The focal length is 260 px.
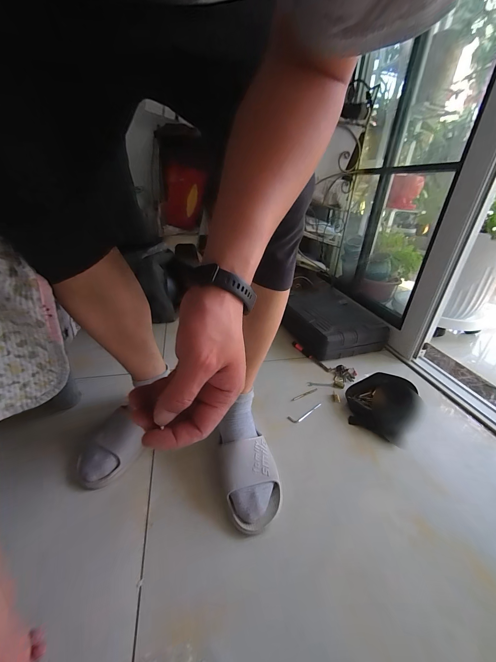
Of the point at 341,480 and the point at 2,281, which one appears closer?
the point at 2,281

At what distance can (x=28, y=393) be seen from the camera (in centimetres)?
47.0

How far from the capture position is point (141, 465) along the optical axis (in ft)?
1.74

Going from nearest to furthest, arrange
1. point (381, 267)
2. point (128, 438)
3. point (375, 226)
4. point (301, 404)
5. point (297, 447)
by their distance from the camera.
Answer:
point (128, 438) < point (297, 447) < point (301, 404) < point (375, 226) < point (381, 267)

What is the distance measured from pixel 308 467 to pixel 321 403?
19.5 centimetres

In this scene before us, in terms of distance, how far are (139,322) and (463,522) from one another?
0.93m

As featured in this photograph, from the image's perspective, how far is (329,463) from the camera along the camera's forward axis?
56.5 cm

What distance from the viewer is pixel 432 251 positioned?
2.607 feet

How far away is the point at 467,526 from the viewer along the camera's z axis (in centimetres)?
66.2

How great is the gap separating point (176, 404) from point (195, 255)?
71.46 inches

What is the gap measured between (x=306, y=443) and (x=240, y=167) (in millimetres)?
565

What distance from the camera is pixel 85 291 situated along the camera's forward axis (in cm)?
41.4

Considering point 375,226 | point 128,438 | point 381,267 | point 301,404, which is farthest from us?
point 381,267

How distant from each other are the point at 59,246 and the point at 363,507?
0.70 meters

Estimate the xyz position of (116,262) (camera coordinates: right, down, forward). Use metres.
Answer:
(-0.226, -0.117, 0.446)

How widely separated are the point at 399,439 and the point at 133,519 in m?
0.64

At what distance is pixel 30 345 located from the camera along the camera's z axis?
1.431ft

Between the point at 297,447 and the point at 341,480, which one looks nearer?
the point at 341,480

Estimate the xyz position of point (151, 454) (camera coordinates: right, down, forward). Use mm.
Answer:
(-204, 261, 549)

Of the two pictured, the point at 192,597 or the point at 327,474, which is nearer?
the point at 192,597

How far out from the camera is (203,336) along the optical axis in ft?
0.65

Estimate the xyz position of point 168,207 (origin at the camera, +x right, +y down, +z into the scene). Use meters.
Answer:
(-0.550, -0.846, 1.791)

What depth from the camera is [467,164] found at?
68.1 centimetres
